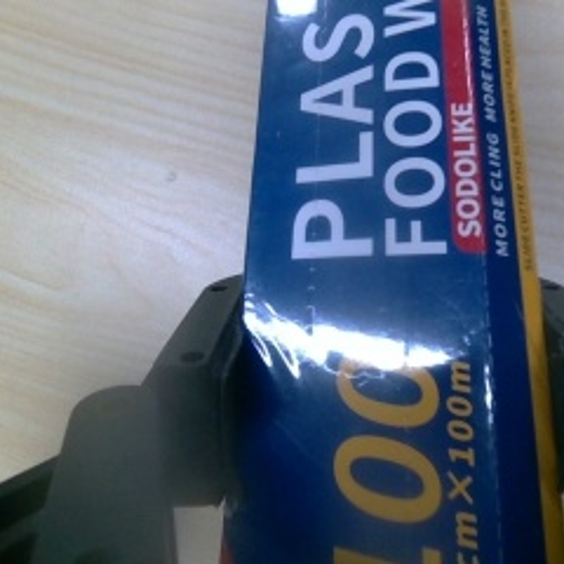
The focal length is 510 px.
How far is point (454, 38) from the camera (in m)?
0.092
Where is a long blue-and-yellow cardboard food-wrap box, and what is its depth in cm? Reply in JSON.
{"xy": [393, 450], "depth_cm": 7.3}
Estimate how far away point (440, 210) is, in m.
0.082
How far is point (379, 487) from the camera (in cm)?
7.3
